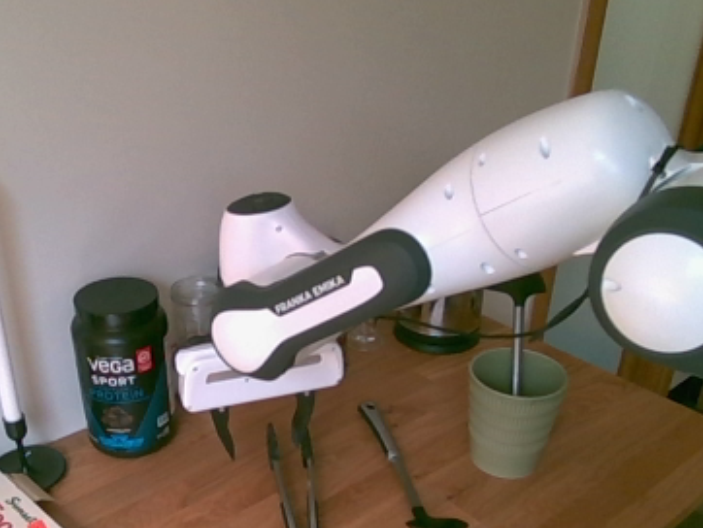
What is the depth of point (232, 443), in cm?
97.7
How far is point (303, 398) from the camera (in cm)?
96.6
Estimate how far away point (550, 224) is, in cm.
52.3
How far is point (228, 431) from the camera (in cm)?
96.4
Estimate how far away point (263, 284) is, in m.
0.726
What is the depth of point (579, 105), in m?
0.503
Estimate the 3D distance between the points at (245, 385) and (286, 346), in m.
0.235
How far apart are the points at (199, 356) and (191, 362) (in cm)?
1.1
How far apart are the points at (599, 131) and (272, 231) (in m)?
0.358
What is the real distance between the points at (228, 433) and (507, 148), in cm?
53.7
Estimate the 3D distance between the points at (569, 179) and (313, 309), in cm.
23.2
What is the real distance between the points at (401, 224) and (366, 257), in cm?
3.6
